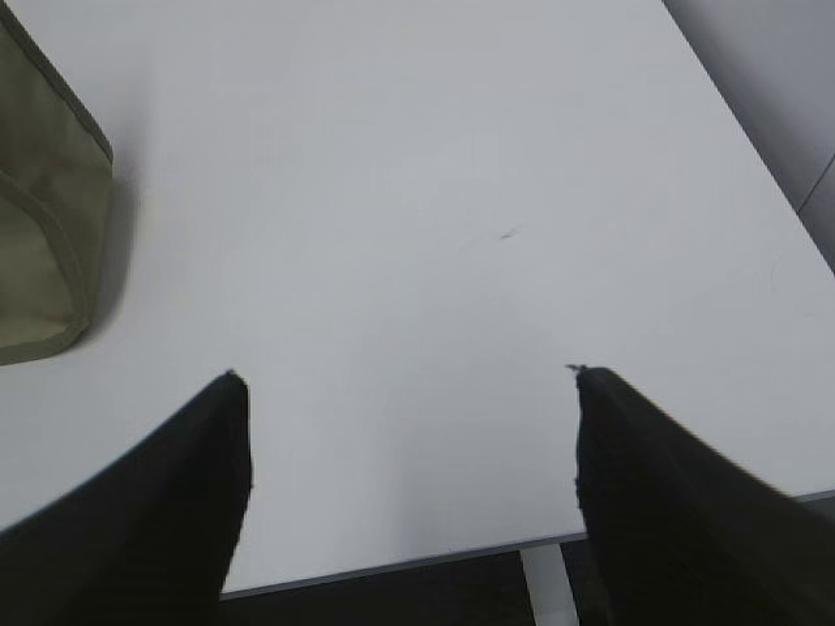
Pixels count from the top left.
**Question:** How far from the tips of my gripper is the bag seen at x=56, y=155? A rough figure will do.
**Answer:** Around 36 cm to the bag seen at x=56, y=155.

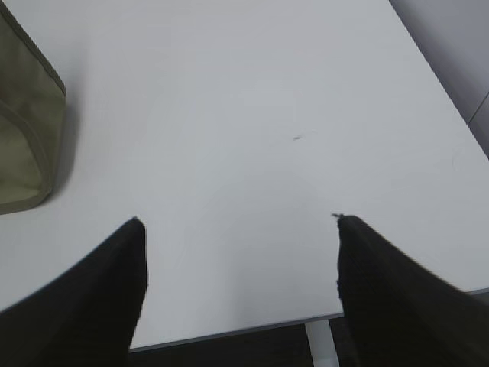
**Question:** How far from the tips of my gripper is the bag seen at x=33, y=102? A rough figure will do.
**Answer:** Around 36 cm to the bag seen at x=33, y=102.

